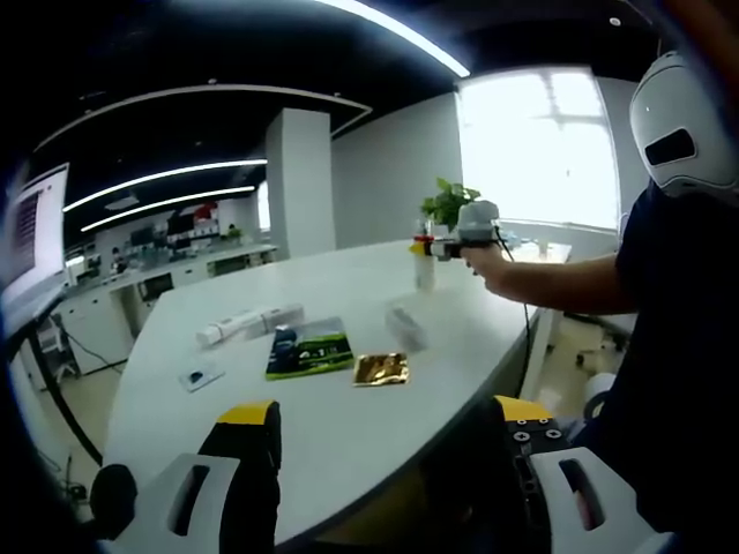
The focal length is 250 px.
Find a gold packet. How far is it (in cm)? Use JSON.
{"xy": [375, 369], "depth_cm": 28.3}
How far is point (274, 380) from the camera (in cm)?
26.8
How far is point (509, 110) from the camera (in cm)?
176.7
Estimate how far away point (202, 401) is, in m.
0.21
